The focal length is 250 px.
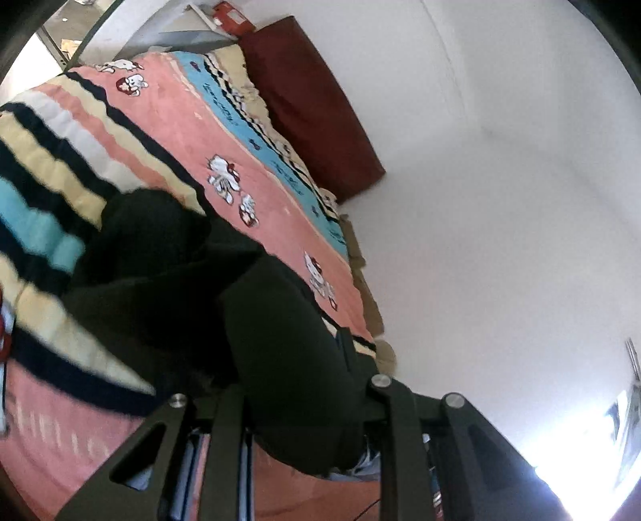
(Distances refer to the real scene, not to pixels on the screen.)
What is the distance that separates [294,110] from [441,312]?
1.524 m

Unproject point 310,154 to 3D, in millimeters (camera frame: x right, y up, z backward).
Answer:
(-49, 837, -1635)

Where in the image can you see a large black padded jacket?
(188,289)

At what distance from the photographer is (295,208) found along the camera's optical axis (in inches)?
46.36

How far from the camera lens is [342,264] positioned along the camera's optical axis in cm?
143.6

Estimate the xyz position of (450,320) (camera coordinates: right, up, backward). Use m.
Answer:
(0.668, -0.250, -1.096)

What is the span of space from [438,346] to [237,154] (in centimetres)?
122.9

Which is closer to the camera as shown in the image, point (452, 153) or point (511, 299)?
point (511, 299)

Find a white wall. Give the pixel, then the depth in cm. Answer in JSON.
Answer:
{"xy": [500, 200], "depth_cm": 124.7}

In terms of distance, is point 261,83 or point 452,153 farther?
point 452,153

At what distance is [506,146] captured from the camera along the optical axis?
55.39 inches

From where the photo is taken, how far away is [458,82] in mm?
1291

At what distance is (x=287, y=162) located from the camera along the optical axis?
4.395 feet

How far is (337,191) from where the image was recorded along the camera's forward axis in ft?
6.296

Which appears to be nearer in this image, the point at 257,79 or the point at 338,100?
the point at 257,79

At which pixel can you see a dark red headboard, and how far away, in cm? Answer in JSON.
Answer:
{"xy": [313, 104], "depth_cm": 138.9}

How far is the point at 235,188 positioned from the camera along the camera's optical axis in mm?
710

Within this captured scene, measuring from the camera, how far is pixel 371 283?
1467 mm

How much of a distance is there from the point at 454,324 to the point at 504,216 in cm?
78.3

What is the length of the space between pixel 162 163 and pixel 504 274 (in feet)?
4.851
